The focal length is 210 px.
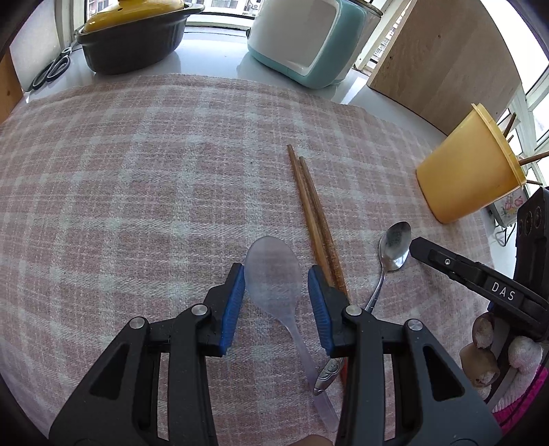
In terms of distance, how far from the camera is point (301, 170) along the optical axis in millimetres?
174

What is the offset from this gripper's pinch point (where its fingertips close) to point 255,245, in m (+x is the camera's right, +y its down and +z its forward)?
(-0.012, -0.016, 0.003)

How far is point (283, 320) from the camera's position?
0.393 feet

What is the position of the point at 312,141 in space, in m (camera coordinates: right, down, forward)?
(0.036, -0.072, 0.192)

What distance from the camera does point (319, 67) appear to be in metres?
0.185

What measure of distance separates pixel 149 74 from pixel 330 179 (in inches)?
9.68

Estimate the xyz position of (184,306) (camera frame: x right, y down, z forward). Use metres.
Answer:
(-0.053, 0.052, 0.107)

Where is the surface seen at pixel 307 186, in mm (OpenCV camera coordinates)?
(26, -25, 168)

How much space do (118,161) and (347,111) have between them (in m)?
0.265

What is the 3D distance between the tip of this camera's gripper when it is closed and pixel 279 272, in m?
0.003

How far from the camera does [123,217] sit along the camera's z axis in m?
0.114

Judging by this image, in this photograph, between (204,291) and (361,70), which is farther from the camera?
(361,70)

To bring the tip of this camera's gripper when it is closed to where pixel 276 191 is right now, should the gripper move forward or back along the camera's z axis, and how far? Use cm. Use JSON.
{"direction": "forward", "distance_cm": 2.7}

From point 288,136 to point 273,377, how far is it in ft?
0.636

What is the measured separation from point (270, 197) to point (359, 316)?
4.11 inches

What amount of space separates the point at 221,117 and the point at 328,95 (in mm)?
167

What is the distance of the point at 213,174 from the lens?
14.8 cm

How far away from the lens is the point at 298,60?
0.210 m

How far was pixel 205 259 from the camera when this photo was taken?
122mm

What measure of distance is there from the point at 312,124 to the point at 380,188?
99 millimetres

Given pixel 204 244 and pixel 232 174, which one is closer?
pixel 204 244

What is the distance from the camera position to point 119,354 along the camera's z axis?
4.5 centimetres

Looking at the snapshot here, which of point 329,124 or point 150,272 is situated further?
point 329,124

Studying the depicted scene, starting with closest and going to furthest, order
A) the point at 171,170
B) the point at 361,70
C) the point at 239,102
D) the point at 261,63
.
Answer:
1. the point at 171,170
2. the point at 239,102
3. the point at 261,63
4. the point at 361,70

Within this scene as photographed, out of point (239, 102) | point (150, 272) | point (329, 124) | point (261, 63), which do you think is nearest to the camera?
point (150, 272)

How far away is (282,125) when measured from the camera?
0.191m

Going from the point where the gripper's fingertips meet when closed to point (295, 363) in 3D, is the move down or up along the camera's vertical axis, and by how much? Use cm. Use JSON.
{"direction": "down", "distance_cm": 5.8}
